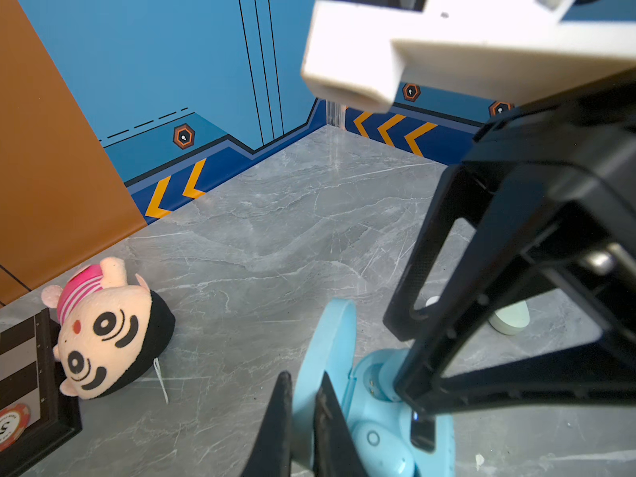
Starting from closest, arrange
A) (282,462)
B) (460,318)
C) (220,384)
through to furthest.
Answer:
1. (282,462)
2. (460,318)
3. (220,384)

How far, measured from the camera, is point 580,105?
0.252 feet

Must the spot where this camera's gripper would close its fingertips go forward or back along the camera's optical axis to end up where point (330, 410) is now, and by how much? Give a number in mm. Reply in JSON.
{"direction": "back", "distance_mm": 21}

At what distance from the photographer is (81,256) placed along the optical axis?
46.3cm

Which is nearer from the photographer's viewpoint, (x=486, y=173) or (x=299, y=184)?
(x=486, y=173)

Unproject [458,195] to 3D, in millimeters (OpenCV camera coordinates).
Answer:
(61, -18, 121)

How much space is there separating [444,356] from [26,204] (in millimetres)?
565

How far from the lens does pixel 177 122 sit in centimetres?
49.4

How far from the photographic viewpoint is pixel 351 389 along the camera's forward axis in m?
0.115

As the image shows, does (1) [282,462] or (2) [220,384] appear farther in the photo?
(2) [220,384]

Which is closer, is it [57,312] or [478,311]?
[478,311]

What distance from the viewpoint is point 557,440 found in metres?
0.282

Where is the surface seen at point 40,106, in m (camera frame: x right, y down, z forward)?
(-0.385, -0.172, 0.345)

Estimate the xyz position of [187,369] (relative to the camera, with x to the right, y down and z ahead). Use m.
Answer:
(-0.163, 0.151, 0.325)

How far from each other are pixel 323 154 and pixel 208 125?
0.276 metres

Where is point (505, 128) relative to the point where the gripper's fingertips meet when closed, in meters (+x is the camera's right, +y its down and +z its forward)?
(0.077, -0.088, 0.010)

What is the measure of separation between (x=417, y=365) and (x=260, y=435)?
54 millimetres

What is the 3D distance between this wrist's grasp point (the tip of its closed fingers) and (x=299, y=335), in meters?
0.268

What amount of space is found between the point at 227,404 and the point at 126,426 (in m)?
0.109

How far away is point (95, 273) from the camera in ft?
1.096

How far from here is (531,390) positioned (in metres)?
0.087

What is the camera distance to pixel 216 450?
272 mm

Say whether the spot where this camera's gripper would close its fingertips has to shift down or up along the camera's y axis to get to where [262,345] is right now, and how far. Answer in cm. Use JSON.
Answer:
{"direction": "down", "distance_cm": 8.0}

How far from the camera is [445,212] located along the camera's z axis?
123 mm

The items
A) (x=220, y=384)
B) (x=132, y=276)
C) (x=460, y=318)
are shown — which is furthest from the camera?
(x=132, y=276)

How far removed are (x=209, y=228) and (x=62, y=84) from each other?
28.1cm

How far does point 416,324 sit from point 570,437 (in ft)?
0.944
